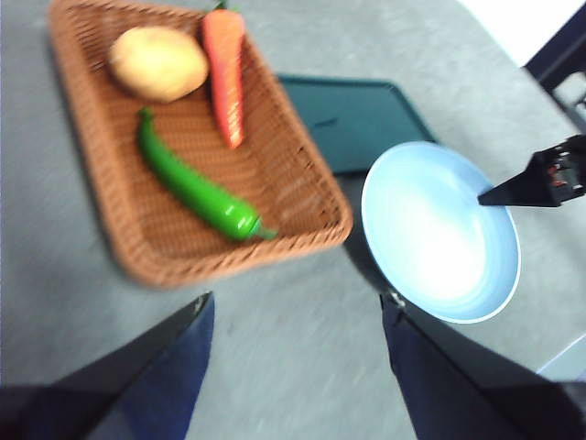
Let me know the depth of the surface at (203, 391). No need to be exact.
About 30 cm.
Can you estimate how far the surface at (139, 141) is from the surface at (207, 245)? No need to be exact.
11 cm or so.
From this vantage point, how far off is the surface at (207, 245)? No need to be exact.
Roughly 35 cm.
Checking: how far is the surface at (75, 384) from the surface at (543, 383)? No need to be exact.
Approximately 8 cm.
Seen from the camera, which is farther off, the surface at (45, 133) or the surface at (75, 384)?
The surface at (45, 133) is further.
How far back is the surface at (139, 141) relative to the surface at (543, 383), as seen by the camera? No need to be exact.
The gap is 30 cm.
